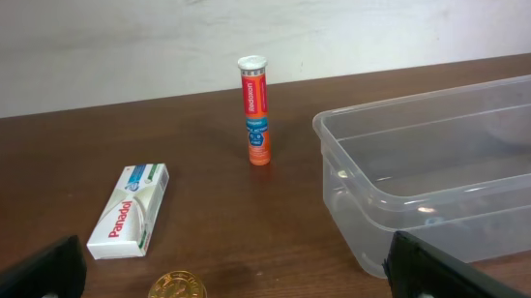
Query: Quick check: the white cap or the gold-lidded jar, which is closer to the claw?
Result: the gold-lidded jar
Query: what's the side-to-side gap from the fingers to the container at [434, 173]
Result: 220 mm to the right
Query: Should the jaws be shifted right to match up with the white Panadol box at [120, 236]? Return a boolean.
Result: false
Query: Would a 440 mm advance of the TCP along its approach vector fall short of the container at [434, 173]? Return a boolean.
Result: false
Query: What's the camera depth reading for the white Panadol box?
Result: 294 mm
